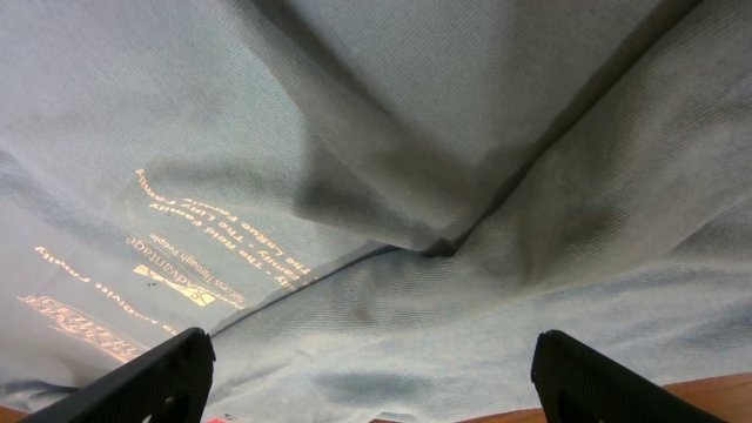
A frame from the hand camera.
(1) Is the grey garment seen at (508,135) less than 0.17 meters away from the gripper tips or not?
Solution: Yes
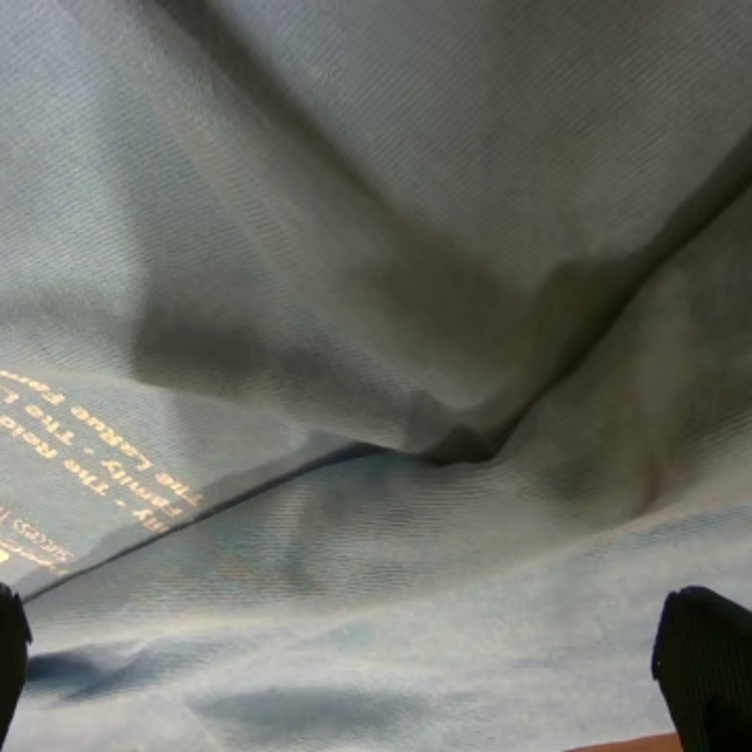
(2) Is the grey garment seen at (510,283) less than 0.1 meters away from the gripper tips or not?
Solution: Yes
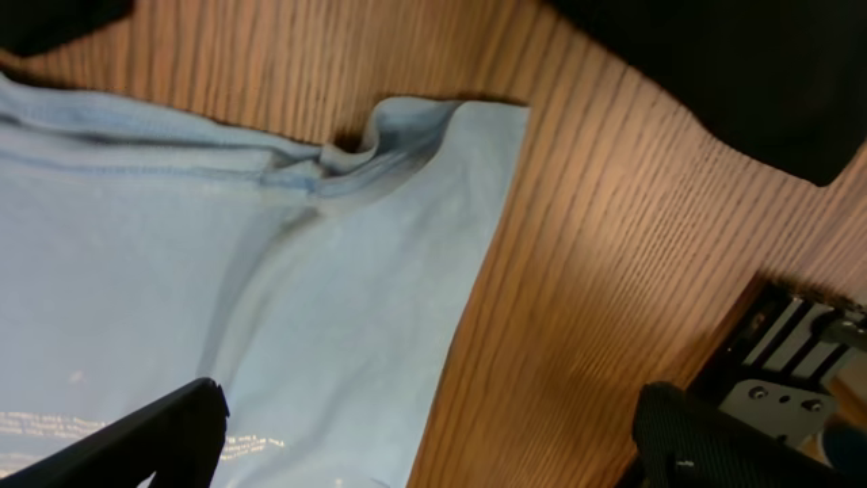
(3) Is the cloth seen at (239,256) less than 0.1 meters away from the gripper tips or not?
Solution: No
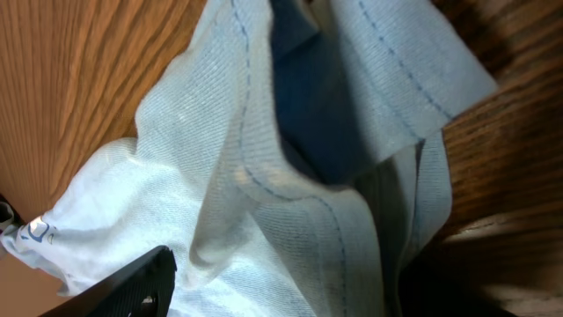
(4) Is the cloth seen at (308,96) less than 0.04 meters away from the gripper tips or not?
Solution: No
